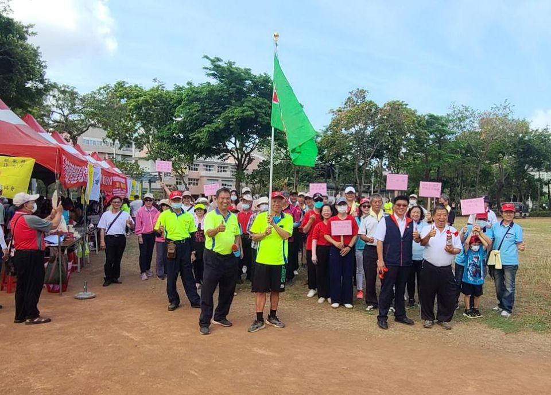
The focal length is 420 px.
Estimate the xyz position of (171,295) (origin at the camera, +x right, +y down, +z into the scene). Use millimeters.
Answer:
(-1564, 1486, 6277)

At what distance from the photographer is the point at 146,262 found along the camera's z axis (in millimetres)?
8852

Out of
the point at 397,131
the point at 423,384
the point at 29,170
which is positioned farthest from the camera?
the point at 397,131

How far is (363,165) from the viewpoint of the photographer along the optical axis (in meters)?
30.1

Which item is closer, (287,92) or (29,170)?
(287,92)

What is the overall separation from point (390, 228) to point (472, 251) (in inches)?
58.1

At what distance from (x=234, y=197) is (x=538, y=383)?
653 centimetres

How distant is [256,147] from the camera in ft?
63.6

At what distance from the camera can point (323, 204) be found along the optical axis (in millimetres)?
7273

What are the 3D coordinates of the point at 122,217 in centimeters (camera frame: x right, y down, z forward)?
(-301, 39, 817)

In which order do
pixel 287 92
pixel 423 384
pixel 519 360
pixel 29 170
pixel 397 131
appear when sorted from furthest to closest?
1. pixel 397 131
2. pixel 29 170
3. pixel 287 92
4. pixel 519 360
5. pixel 423 384

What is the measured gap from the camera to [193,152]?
19.4 m

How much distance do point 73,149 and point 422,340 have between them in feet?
35.6

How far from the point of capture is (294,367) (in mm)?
4188

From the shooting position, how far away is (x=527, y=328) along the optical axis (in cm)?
568

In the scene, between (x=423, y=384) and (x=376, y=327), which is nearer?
(x=423, y=384)

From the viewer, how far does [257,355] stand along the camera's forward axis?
14.7 feet

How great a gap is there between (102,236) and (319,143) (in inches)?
919

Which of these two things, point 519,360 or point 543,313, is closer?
point 519,360

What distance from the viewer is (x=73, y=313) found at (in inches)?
236

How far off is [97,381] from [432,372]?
318 cm

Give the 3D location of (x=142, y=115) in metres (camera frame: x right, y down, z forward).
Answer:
(-7.97, -4.92, 24.83)

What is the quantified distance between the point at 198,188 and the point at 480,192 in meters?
37.0
